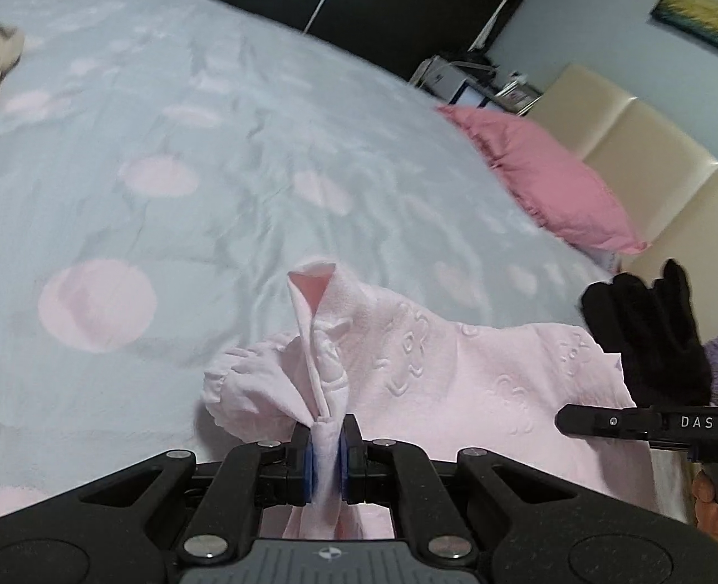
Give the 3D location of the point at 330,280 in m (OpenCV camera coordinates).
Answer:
(-0.011, -0.004, 0.159)

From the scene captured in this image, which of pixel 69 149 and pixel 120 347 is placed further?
pixel 69 149

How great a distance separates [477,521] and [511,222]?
0.756 m

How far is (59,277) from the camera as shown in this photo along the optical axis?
19.2 centimetres

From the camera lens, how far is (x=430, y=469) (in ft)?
0.286

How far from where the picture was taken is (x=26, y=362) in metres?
0.151

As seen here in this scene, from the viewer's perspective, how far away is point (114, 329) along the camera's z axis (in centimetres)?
19.3

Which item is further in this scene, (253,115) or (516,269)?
(516,269)

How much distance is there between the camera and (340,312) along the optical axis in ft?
0.518

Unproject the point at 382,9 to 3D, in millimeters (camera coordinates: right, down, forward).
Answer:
(158, -1587, 1944)

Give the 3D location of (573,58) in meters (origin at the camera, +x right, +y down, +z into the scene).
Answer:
(1.043, -1.135, 1.578)

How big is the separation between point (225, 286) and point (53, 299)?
0.362 feet

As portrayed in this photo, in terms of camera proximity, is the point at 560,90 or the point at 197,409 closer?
the point at 197,409

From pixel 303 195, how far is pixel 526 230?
0.547 metres

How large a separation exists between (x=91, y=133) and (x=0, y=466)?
294 mm

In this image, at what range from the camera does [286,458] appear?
0.334 feet

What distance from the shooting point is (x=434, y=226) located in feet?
1.699

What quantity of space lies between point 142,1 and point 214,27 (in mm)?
252

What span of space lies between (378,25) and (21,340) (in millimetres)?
2419

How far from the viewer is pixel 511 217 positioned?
787 millimetres

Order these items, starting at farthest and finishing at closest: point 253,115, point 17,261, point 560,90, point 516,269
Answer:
1. point 560,90
2. point 516,269
3. point 253,115
4. point 17,261

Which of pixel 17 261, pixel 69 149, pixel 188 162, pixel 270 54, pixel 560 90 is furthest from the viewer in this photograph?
pixel 560 90

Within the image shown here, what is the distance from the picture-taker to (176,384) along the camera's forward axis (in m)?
0.193
